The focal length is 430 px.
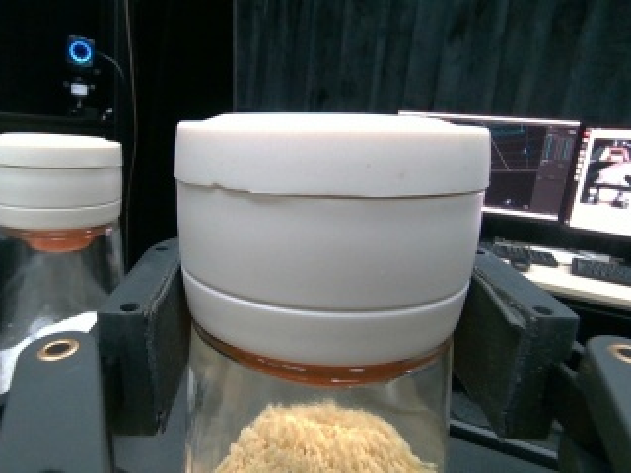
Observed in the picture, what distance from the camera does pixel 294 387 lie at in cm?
7.2

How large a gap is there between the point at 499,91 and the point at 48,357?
180.7 cm

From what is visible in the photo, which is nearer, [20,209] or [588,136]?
[20,209]

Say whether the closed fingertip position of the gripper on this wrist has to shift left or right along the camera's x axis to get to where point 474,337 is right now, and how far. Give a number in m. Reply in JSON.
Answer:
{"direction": "right", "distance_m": 0.032}

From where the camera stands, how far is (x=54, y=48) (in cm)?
105.2

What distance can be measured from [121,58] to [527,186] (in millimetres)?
1395

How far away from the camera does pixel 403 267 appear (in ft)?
0.219

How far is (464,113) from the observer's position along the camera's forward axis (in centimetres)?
170.5

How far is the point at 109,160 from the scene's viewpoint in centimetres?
16.4

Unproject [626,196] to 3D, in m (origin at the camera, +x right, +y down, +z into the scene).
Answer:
(0.966, -0.127, 1.423)

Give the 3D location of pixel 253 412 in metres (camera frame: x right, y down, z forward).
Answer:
(-0.011, 0.031, 0.074)

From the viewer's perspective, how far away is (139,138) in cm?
131.1

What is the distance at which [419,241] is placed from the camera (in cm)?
6.6

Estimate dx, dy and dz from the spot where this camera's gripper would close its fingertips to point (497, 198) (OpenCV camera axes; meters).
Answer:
(0.652, -0.145, 1.489)

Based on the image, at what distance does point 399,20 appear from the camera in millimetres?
1739

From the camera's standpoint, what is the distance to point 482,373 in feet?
0.271

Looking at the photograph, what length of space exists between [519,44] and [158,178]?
4.410ft

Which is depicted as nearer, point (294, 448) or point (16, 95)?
point (294, 448)

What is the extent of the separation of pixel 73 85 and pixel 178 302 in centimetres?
128.8

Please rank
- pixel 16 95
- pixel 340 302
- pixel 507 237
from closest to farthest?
1. pixel 340 302
2. pixel 16 95
3. pixel 507 237

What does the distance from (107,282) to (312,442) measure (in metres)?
0.140

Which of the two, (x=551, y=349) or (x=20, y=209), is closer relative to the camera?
(x=551, y=349)

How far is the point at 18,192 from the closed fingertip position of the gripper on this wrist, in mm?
116

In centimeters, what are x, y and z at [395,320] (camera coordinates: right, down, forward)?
(1.3, 1.3, 7.0)

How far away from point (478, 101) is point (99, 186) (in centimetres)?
173.7

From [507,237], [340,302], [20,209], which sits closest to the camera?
[340,302]

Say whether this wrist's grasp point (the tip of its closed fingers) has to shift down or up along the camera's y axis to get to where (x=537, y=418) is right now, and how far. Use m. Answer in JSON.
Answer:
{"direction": "down", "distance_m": 0.025}
